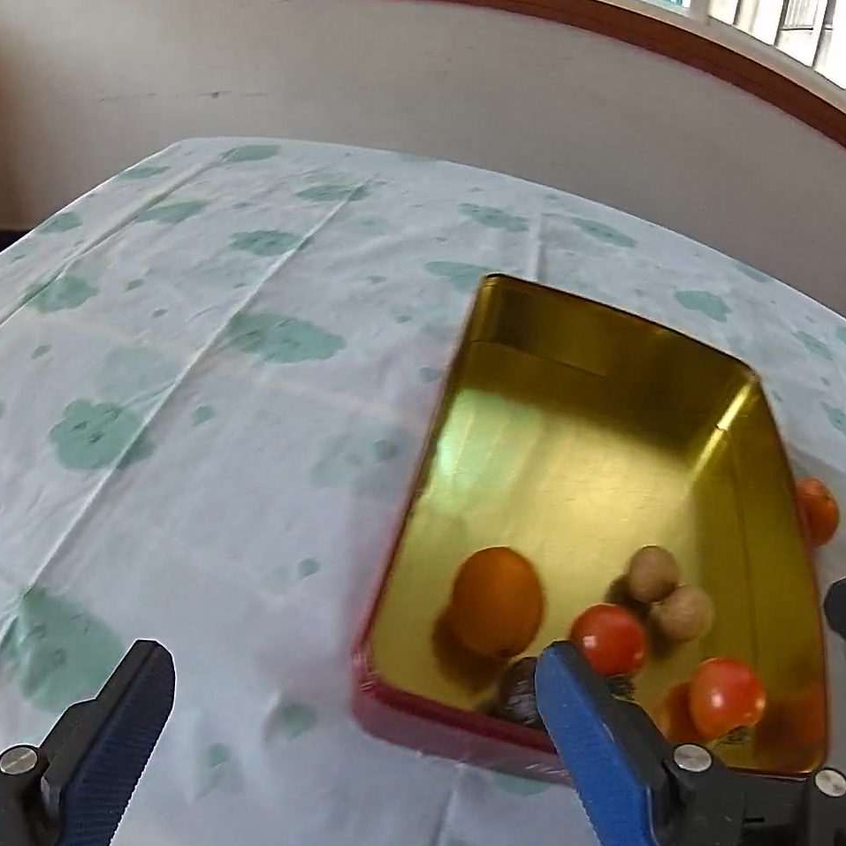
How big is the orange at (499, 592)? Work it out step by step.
Actual span ≈ 3.8 cm
Edge pixels: (486, 655), (509, 548)
Apparent span = sqrt((509 - 486)^2 + (655 - 548)^2) = 109 px
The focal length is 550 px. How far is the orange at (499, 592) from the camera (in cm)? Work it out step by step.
Distance = focal length * actual span / apparent span = 550 * 3.8 / 109 = 19.2 cm
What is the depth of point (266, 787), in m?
0.163
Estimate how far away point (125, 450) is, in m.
0.247
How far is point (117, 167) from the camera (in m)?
1.173
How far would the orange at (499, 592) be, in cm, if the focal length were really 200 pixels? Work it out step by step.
Distance = focal length * actual span / apparent span = 200 * 3.8 / 109 = 7.0 cm
